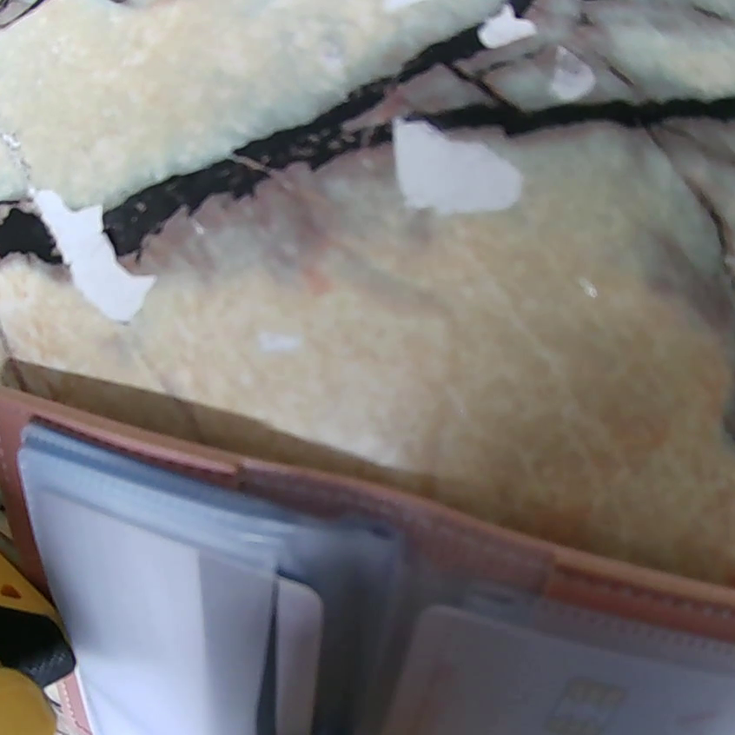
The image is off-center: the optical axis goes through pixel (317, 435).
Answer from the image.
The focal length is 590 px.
from the fingertips to the white credit card, what's the x, y, z offset in inches? axes are x right, y down, z forward.
Answer:
(-0.1, -0.7, -0.3)
Taking the point where the gripper's fingers meet when closed as the origin, give the x, y, z location of the marble in inches along the camera axes, x right, y down, z forward.
Answer:
(0.6, -3.1, -1.2)
